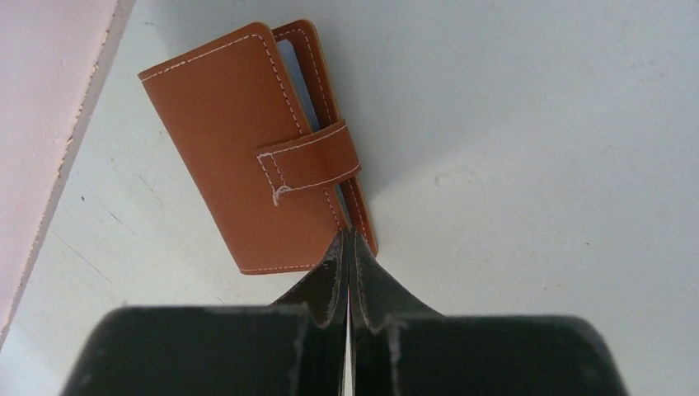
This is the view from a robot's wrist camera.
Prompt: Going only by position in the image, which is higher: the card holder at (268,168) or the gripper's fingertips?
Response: the card holder at (268,168)

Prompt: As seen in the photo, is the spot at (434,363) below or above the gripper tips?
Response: below

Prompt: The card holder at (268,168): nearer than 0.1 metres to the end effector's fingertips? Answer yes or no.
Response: yes

